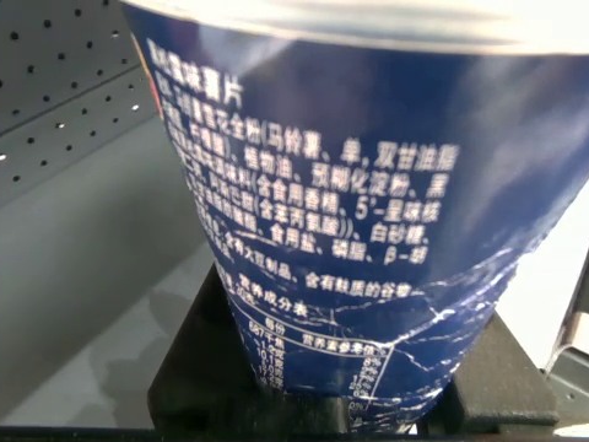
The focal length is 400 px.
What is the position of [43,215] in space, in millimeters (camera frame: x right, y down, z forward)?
(-204, -5, 325)

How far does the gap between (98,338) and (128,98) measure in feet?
0.74

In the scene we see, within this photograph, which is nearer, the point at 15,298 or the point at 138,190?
the point at 15,298

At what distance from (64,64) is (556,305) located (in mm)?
596

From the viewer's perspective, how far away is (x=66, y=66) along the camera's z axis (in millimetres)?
315

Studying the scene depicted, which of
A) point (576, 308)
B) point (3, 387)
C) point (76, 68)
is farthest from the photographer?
point (576, 308)

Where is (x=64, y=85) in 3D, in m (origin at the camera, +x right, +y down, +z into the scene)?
(-0.184, -0.109, 0.321)

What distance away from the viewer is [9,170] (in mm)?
316

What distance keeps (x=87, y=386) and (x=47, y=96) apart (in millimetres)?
223

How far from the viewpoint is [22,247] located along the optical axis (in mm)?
305

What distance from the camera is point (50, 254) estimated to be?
30.4 cm

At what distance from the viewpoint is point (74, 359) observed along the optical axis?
25.3 centimetres

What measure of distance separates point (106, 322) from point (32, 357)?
0.154ft

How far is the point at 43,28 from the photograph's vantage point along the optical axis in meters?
0.29

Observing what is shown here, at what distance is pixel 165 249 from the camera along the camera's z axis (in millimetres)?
314

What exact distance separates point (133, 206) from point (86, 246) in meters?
0.05

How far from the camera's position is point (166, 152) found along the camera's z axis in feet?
1.25

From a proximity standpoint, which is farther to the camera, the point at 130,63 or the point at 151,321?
the point at 130,63

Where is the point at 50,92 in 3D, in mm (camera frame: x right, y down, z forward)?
(-192, -101, 315)

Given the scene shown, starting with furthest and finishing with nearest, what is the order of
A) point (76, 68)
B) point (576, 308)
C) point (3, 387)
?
1. point (576, 308)
2. point (76, 68)
3. point (3, 387)

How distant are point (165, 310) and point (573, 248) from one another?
1.845 feet

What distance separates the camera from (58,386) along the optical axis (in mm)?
242

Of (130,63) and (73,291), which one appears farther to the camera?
(130,63)
